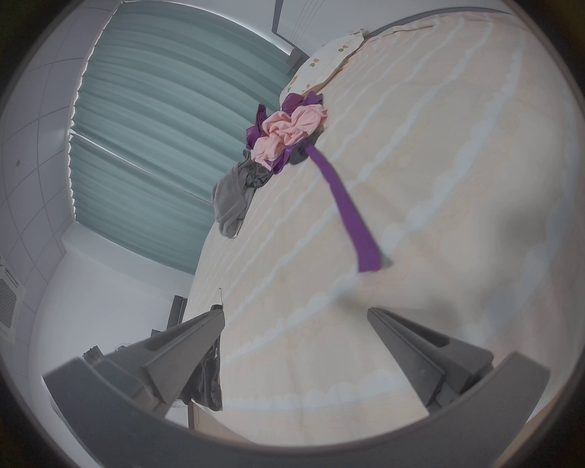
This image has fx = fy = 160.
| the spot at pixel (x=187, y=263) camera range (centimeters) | 232.5 |
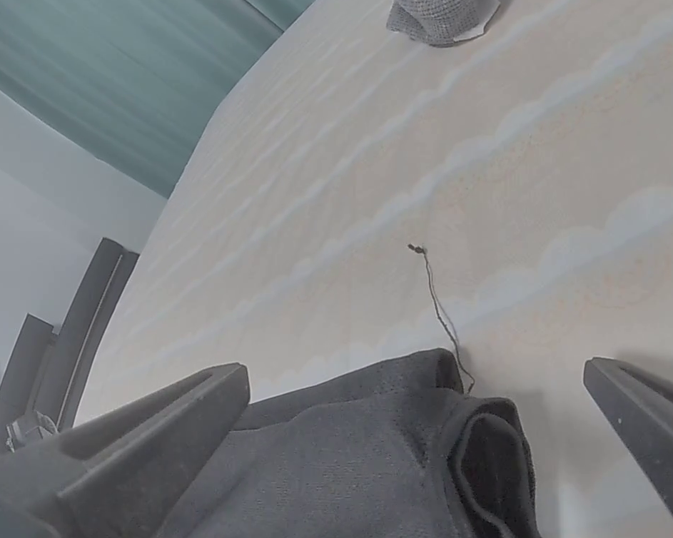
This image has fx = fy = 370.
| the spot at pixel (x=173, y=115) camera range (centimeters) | 190.3 |
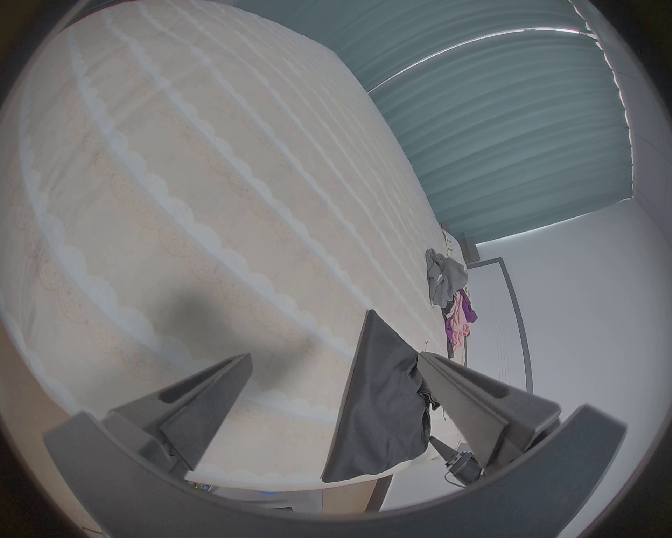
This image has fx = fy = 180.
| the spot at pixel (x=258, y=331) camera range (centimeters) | 13.2 |
